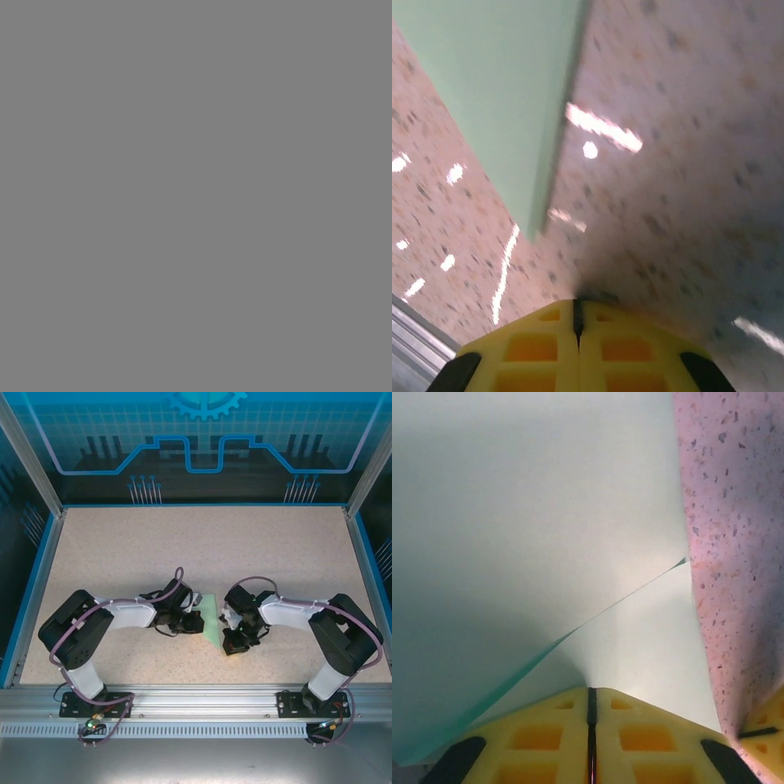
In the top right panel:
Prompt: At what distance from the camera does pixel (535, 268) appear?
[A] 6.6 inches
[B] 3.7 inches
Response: [B]

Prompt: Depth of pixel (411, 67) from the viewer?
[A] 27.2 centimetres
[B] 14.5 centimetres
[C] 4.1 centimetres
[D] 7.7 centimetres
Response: [D]

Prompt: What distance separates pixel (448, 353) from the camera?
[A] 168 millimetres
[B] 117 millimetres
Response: [A]

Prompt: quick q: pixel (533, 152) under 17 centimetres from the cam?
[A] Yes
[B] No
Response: [A]

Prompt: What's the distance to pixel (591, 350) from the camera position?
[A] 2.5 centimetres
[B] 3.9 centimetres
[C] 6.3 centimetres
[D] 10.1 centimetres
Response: [C]

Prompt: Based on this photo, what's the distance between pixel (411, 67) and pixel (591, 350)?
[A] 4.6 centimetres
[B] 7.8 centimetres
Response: [B]

